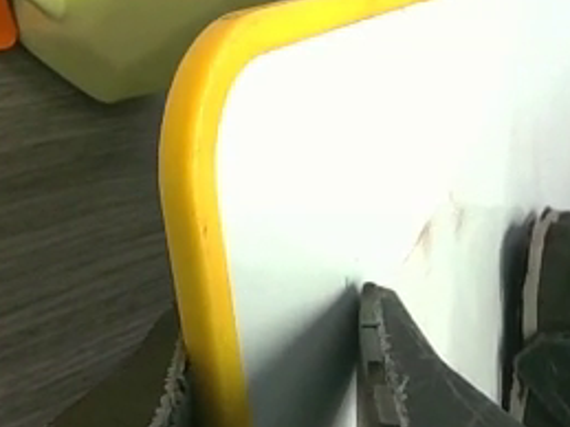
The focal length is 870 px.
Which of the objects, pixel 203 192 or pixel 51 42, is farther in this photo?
pixel 51 42

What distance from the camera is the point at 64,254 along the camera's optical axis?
0.25 meters

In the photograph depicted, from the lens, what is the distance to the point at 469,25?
0.19 m

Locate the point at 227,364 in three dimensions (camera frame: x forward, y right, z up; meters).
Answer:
(0.112, -0.007, -0.019)

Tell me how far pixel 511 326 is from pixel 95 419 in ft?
0.51

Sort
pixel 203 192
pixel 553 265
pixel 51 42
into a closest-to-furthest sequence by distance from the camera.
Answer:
pixel 203 192 < pixel 553 265 < pixel 51 42

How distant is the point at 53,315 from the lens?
238 millimetres

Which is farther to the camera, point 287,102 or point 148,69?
point 148,69

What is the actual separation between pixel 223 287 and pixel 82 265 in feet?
0.49

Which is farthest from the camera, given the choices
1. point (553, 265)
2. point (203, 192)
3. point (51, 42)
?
point (51, 42)

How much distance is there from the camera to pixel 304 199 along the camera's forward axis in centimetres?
12.6

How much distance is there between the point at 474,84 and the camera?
19.0 cm

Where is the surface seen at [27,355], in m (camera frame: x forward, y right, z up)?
(0.228, -0.067, -0.037)

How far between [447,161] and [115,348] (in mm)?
118

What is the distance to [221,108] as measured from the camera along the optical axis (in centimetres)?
10.6

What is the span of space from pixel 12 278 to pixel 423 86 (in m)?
0.13

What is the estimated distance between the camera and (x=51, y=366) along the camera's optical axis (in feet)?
0.76

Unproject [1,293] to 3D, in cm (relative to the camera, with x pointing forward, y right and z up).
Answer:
(23.0, -7.5, -2.1)

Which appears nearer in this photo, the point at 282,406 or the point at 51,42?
the point at 282,406

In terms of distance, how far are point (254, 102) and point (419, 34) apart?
60 mm

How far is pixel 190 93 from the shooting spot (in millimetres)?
105

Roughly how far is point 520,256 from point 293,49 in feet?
0.43

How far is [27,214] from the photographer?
0.800 feet
